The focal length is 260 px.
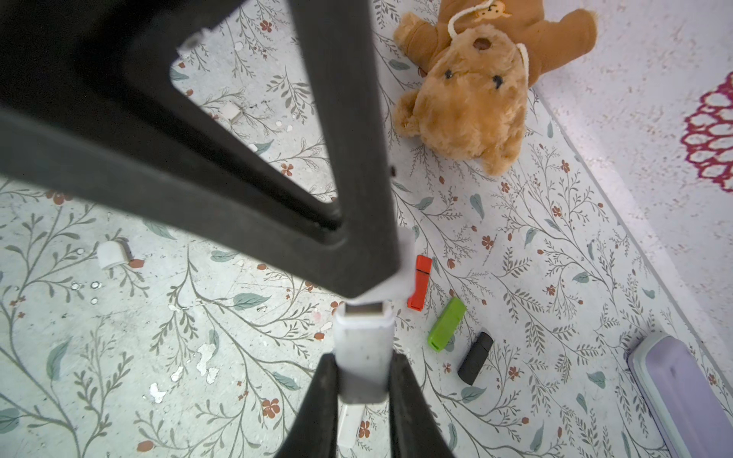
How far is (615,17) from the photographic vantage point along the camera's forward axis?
0.338 m

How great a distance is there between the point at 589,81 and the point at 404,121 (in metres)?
0.325

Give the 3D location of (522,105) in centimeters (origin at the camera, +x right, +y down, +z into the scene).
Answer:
(16.0, -11.2, 25.8)

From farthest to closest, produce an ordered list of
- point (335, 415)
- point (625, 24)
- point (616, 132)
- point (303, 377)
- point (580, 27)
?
1. point (616, 132)
2. point (625, 24)
3. point (580, 27)
4. point (303, 377)
5. point (335, 415)

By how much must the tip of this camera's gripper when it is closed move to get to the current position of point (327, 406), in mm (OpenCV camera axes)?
(-11, -4, -25)

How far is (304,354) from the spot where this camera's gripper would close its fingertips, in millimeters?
169

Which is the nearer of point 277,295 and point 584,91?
point 277,295

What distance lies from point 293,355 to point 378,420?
103mm

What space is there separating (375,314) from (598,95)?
0.512 m

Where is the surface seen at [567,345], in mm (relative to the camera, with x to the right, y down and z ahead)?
(261, 145, 327)

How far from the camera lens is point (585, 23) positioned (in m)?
0.270

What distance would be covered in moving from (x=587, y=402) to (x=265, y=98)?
0.514 meters

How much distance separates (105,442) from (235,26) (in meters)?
0.375

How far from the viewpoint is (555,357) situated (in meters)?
0.319

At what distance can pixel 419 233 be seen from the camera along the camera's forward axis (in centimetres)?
30.0

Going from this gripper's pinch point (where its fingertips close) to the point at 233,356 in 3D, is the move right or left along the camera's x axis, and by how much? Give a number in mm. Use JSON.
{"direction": "left", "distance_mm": 115}

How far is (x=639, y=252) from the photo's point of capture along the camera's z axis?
40.3cm

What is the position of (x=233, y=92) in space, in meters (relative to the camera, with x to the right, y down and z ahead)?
(-0.138, -0.131, 0.272)

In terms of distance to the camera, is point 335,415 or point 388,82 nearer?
point 335,415

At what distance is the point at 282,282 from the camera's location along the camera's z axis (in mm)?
248

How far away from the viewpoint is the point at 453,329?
0.278m

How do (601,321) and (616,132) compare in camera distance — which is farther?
(616,132)

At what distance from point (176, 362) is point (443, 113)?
0.324 metres

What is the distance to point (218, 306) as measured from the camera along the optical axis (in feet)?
0.753

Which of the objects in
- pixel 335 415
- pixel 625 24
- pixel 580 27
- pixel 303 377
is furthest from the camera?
pixel 625 24

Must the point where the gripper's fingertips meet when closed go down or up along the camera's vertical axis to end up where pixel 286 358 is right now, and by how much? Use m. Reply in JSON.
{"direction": "down", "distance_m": 0.065}

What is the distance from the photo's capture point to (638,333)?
366 mm
